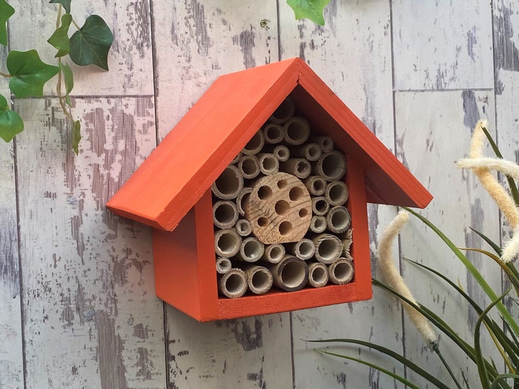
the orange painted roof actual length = 174mm
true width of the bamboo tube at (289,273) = 22mm
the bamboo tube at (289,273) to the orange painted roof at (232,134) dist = 111mm
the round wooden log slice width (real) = 45mm
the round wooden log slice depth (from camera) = 624mm
